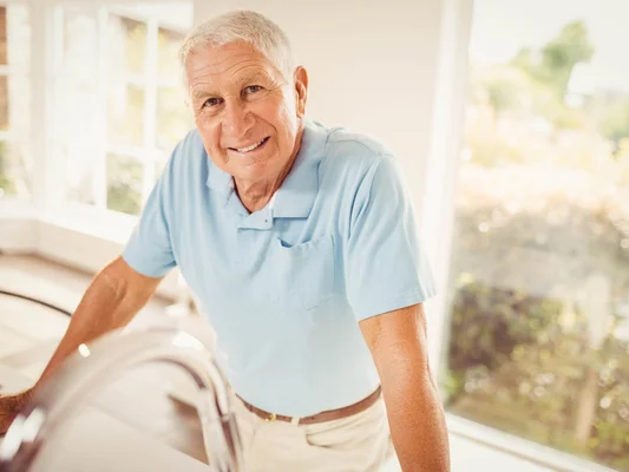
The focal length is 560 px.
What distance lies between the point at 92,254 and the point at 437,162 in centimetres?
321

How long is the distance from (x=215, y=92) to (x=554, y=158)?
4.59ft

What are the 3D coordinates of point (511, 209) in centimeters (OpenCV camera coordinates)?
(76, -10, 213)

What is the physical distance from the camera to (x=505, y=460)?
6.79 feet

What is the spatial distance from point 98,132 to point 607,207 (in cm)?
366

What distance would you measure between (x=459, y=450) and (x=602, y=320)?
72cm

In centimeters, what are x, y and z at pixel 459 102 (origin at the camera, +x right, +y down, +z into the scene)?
(54, -49, 204)

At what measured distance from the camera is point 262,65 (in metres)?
1.05

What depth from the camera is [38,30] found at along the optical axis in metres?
4.45

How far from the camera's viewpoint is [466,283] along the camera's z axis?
226 cm

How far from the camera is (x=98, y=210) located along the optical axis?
179 inches

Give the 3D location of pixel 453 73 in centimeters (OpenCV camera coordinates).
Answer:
(50, -59, 201)

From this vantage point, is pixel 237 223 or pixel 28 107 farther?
pixel 28 107

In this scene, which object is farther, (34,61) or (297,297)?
(34,61)

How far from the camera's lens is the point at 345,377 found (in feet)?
3.86

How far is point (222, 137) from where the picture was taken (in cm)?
110

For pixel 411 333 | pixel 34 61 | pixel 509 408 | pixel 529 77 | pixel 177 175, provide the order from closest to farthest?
pixel 411 333
pixel 177 175
pixel 529 77
pixel 509 408
pixel 34 61

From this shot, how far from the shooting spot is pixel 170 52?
149 inches

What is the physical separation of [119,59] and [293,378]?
3597 mm

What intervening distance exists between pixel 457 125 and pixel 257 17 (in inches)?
47.1

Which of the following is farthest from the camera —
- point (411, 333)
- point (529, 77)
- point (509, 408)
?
point (509, 408)

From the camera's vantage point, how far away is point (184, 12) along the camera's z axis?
369cm
